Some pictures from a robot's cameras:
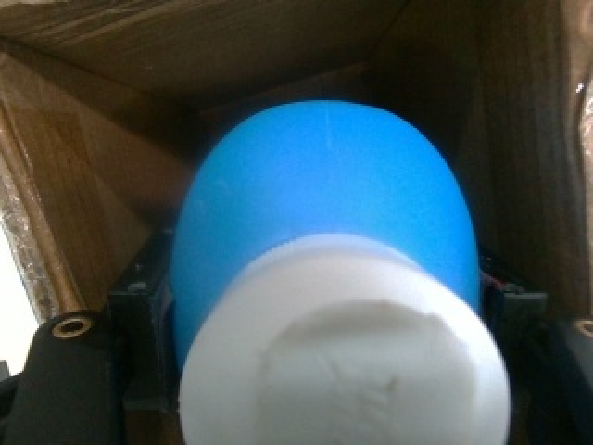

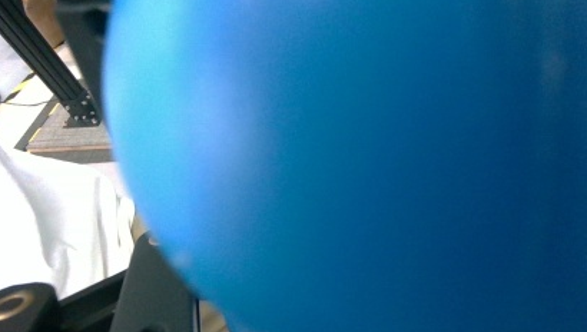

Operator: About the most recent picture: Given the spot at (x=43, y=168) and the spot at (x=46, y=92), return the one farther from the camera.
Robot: spot at (x=46, y=92)
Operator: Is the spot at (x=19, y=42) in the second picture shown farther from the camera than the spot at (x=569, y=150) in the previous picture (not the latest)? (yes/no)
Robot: Yes
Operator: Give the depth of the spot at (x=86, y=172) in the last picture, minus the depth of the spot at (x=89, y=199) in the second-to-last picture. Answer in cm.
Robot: 29.9
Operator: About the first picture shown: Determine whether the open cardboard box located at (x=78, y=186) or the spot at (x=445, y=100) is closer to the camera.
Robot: open cardboard box located at (x=78, y=186)
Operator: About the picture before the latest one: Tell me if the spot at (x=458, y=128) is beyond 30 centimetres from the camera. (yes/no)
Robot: No
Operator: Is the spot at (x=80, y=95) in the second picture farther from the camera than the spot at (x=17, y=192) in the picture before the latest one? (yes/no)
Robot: Yes
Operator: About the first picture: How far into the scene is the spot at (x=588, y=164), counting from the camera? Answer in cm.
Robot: 6.5
